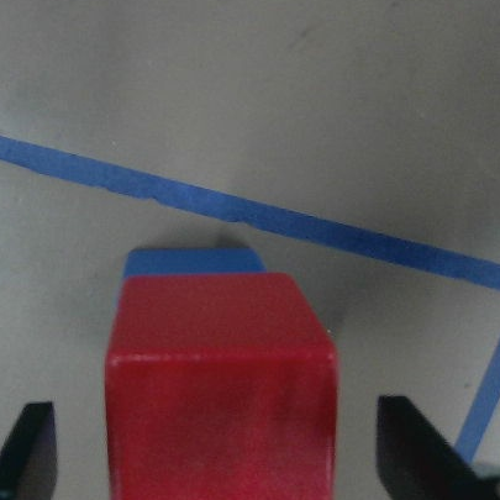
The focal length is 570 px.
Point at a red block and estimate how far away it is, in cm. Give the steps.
Position in the image: (221, 389)
Opposite edges: (105, 376), (337, 376)
Size in the image = 337 - 105 = 232 px
Actual size ≈ 4.9 cm
Depth = focal length * actual size / size in the image = 570 * 4.9 / 232 = 12.0 cm
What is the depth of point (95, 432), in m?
0.232
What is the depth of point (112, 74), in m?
0.200
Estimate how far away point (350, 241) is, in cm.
21.4
